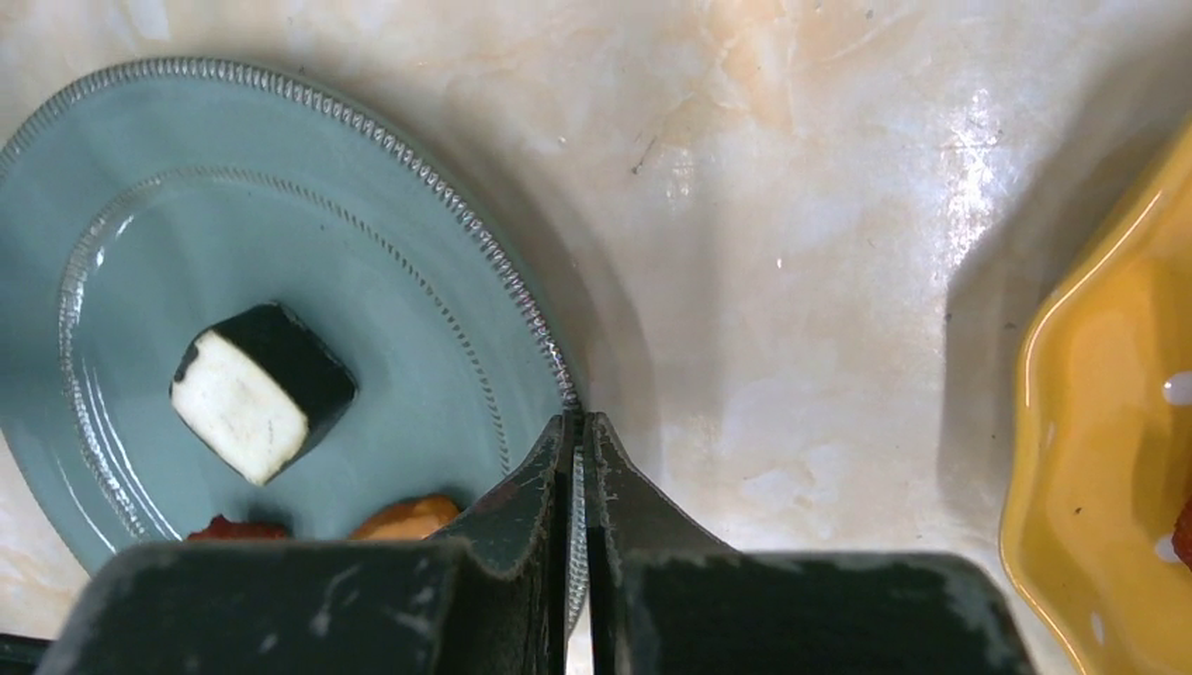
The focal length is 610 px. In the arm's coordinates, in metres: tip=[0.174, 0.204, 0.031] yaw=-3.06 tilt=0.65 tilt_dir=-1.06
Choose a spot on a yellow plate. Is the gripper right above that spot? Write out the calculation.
Yellow plate: pixel (1102, 456)
Going straight down, the gripper lands at: (605, 394)
Offset right in the image ≈ 0.114 m
Offset up in the image ≈ 0.002 m
Image right, in the arm's axes = (cos(yaw), sin(yaw)) = (cos(-3.06), sin(-3.06)) = (-0.997, -0.082)
Image up, in the arm's axes = (-sin(yaw), cos(yaw)) = (0.082, -0.997)
Move = offset right × image right + offset up × image up = 0.114 × (-0.997, -0.082) + 0.002 × (0.082, -0.997) = (-0.113, -0.011) m
Target = tip + move = (0.174, 0.204) + (-0.113, -0.011) = (0.061, 0.193) m
Length of the move = √((-0.113)² + (-0.011)²) = 0.114 m
Lined up (within 0.02 m)? 0.114 ≥ 0.02, so no
